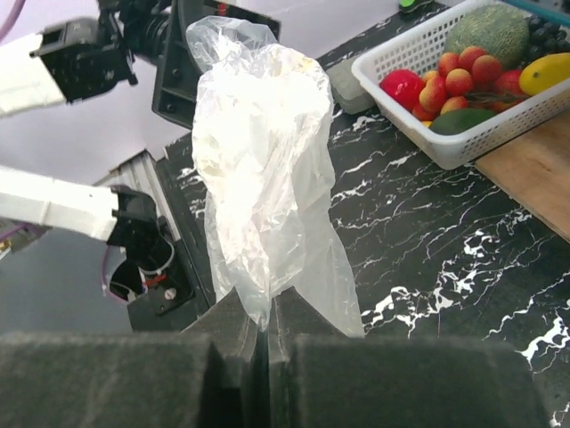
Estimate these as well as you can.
<question>How much depth separates the spot at <308, 326> from the spot at <89, 227>, in centimetres? Answer in a sentence.</question>
<answer>The depth gap between the spot at <308, 326> and the farther spot at <89, 227> is 43 centimeters.</answer>
<question>Need depth of the spot at <566, 292> from the camera. [centimetres] Answer in a sentence.</question>
<answer>The camera sees the spot at <566, 292> at a depth of 45 centimeters.</answer>
<question>Estimate the real-world distance between the spot at <136, 109> and the spot at <308, 326>. [centimetres] Answer in a sentence.</question>
<answer>Taking depth into account, the spot at <136, 109> and the spot at <308, 326> are 81 centimeters apart.</answer>
<question>For this image, determine the depth of the spot at <130, 322>. [centimetres] Answer in a sentence.</question>
<answer>Along the camera's viewing axis, the spot at <130, 322> is 60 centimeters out.</answer>
<question>Quick one: the spot at <253, 151> or the spot at <483, 253>, which is farther out from the camera? Answer in a sentence.</question>
<answer>Of the spot at <483, 253> and the spot at <253, 151>, the one sitting further away is the spot at <483, 253>.</answer>
